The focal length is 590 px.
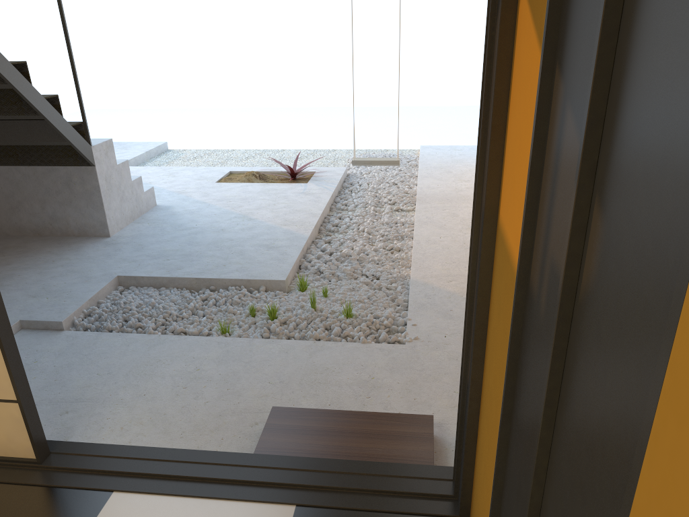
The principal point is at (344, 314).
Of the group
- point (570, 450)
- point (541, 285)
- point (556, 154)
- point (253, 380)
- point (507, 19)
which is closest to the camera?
point (570, 450)

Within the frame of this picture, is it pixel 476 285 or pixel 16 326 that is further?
pixel 16 326

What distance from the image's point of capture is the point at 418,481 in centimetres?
210

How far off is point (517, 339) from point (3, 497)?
189 centimetres

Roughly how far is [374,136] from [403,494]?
11793 millimetres

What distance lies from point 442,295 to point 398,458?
5.73ft

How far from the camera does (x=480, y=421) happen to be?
5.77 ft

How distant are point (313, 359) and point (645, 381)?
266cm

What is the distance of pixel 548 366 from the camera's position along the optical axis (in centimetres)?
86

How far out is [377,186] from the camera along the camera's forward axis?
649 centimetres

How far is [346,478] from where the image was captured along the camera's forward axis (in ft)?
6.97

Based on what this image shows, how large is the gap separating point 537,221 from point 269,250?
3.54 meters

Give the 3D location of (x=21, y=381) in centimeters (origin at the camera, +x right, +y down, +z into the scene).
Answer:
(-115, 24, 210)

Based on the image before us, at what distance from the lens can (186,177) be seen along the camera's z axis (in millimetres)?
6708

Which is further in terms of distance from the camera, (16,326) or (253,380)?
(16,326)

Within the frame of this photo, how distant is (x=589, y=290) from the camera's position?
746 millimetres

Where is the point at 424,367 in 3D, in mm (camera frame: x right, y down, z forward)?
(414, 274, 3062)

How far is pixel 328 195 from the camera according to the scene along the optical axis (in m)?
5.87

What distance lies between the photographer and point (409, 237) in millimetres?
4949

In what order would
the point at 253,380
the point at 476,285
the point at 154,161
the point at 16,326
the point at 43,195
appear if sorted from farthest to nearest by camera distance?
1. the point at 154,161
2. the point at 43,195
3. the point at 16,326
4. the point at 253,380
5. the point at 476,285

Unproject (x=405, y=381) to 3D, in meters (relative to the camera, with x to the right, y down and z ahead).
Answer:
(0.30, 0.33, 2.95)

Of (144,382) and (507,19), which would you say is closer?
(507,19)

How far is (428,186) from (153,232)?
9.51 ft
